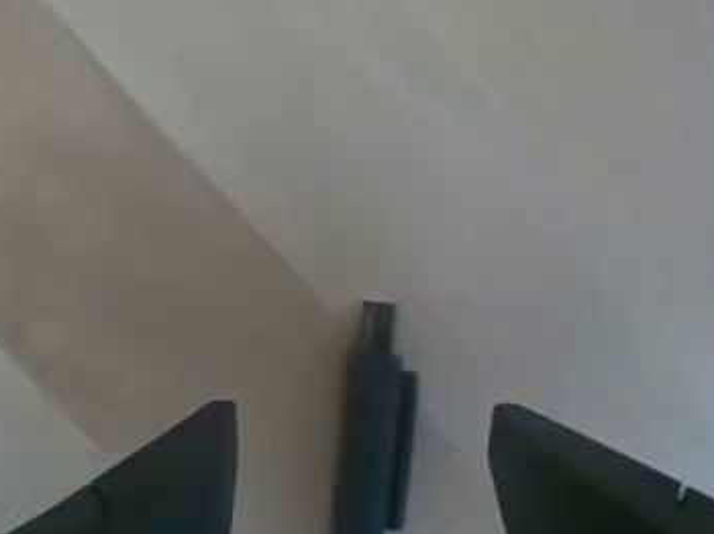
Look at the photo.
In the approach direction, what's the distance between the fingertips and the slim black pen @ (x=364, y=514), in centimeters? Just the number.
0.6

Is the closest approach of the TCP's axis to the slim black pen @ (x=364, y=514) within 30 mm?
Yes.

